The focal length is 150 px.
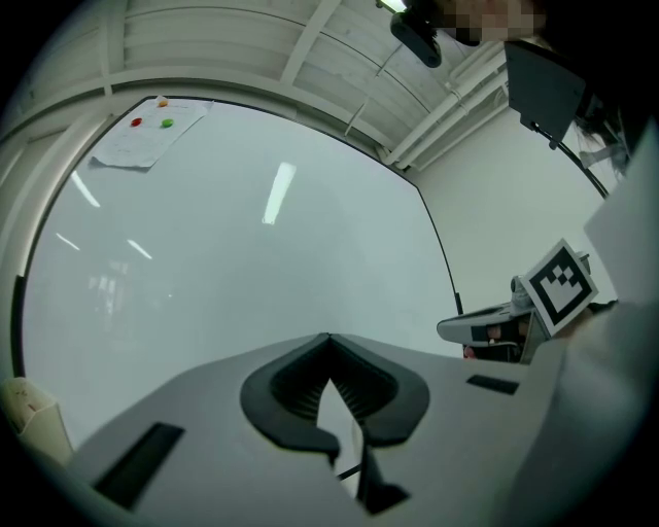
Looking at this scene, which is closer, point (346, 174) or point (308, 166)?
point (308, 166)

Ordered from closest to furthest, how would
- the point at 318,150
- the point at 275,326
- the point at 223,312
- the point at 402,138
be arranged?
the point at 223,312 < the point at 275,326 < the point at 318,150 < the point at 402,138

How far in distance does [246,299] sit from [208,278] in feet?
0.198

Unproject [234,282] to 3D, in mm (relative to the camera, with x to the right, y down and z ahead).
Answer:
(-133, 28, 197)

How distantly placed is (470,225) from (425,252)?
4.062 feet

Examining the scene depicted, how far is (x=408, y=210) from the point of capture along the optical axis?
0.561 metres

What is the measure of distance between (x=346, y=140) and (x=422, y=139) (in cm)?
81.1

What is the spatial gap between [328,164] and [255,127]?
22.8cm

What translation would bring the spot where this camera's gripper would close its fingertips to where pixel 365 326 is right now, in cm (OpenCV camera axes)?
(6.0, 7.0, 17.0)

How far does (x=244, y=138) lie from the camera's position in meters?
0.284

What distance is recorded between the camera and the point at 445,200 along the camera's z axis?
1.370 m

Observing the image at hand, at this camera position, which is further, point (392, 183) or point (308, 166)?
point (392, 183)

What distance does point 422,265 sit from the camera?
0.471m

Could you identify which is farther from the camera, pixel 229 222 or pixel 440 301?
pixel 440 301

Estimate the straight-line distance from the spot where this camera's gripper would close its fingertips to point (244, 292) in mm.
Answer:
155

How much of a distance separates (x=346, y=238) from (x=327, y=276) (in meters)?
0.103

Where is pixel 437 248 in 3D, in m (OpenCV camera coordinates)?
(0.463, -0.060, 0.589)

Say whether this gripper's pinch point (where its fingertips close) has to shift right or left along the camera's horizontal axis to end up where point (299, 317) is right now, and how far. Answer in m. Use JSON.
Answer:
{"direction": "left", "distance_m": 0.054}

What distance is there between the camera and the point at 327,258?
0.289 metres

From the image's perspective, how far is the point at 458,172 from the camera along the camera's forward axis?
1.216 metres

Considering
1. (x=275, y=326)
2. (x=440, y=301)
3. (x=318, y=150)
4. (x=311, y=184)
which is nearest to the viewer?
(x=275, y=326)

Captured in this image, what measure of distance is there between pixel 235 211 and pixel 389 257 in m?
0.359

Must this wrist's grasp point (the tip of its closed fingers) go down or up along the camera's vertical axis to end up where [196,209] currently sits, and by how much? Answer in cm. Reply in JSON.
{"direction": "up", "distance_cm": 13.8}

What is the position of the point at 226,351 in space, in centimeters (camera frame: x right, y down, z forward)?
(-13.3, 11.5, 16.2)

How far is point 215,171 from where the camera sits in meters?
0.228

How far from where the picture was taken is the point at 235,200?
0.233m

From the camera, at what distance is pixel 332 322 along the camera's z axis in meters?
0.250
